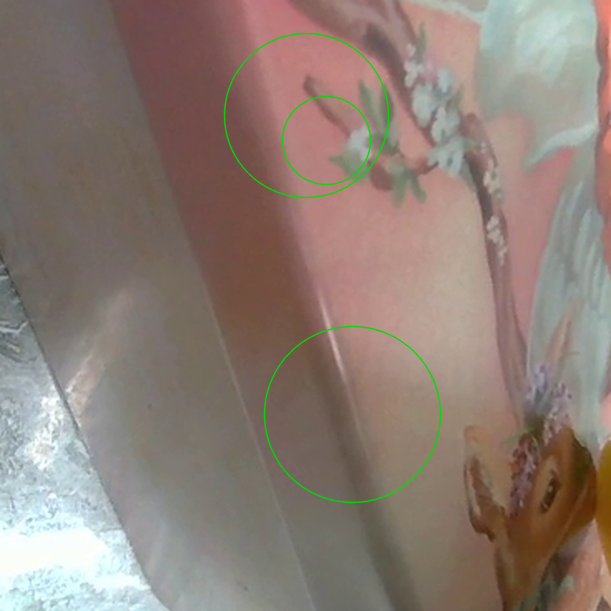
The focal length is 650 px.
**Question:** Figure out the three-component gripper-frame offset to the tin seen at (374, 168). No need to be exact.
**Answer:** right by 12 millimetres, up by 49 millimetres, back by 5 millimetres

